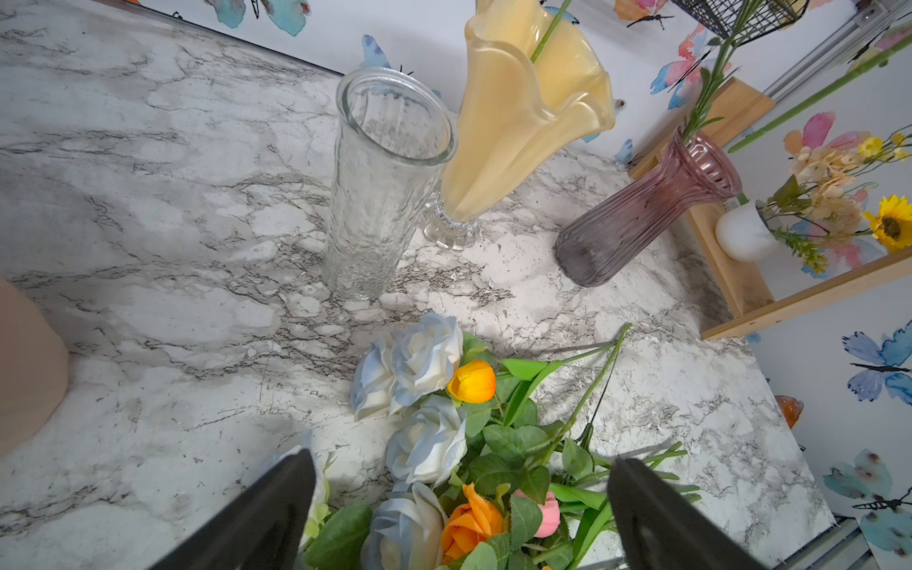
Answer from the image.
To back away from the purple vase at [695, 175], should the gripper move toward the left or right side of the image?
left
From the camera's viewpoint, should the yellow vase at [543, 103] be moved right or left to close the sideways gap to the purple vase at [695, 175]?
right
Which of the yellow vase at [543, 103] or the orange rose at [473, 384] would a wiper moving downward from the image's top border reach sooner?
the yellow vase
